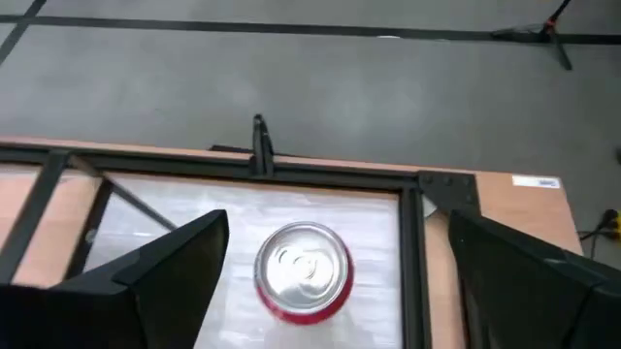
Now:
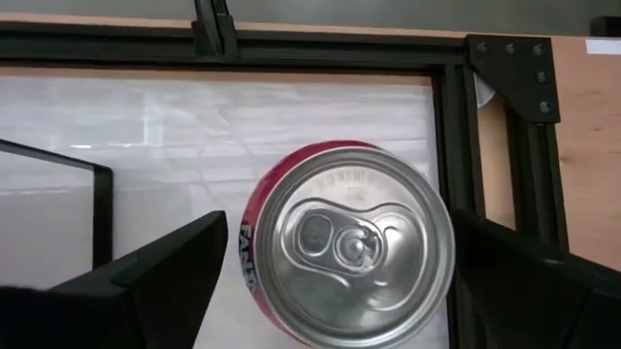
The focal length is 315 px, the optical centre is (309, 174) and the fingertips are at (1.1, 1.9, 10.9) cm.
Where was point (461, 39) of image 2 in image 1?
[414, 172]
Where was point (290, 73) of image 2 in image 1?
[306, 187]
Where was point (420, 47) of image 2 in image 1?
[388, 176]
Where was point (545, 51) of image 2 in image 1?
[471, 182]
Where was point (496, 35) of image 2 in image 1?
[439, 170]
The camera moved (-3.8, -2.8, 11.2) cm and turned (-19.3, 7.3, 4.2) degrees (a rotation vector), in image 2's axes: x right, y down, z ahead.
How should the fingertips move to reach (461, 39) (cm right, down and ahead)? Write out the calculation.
In image 1: (414, 172)
Lens distortion: small
Corrected for the turn = (414, 172) rotated by (19.3, -7.3, -4.2) degrees = (371, 57)
Disparity in x = 371 - 461 = -90 px
Pixels from centre = 371 - 309 = 62 px
Depth = (focal length × move right - pixels from centre × move ahead) / disparity = (315 × (-3.8) - 62 × 11.2) / (-90) = (-1197 - 694.4) / (-90) = -1891.4 / (-90) = 21.0 cm
Right of the camera ≈ 10.3 cm
Down from the camera ≈ -9.1 cm
Offset = (right, down, depth) - fingertips = (10.3, -9.1, 21.0) - (1.1, 1.9, 10.9) = (9.2, -11.0, 10.1) cm
Is that point where the fingertips would close? no
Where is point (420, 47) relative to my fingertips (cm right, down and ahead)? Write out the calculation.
In image 1: (388, 176)
Lens distortion: small
Corrected for the turn = (388, 176) rotated by (19.3, -7.3, -4.2) degrees = (345, 62)
Disparity in x = 345 - 420 = -75 px
Pixels from centre = 345 - 309 = 36 px
Depth = (focal length × move right - pixels from centre × move ahead) / disparity = (315 × (-3.8) - 36 × 11.2) / (-75) = (-1197 - 403.2) / (-75) = -1600.2 / (-75) = 21.3 cm
Right of the camera = (x - centre x) × depth / focal length = (420 - 309) × 21.3 / 315 = 7.5 cm
Down from the camera = (y - centre y) × depth / focal length = (47 - 174) × 21.3 / 315 = -8.6 cm
Offset = (right, down, depth) - fingertips = (7.5, -8.6, 21.3) - (1.1, 1.9, 10.9) = (6.4, -10.5, 10.4) cm
Is that point where the fingertips would close? no
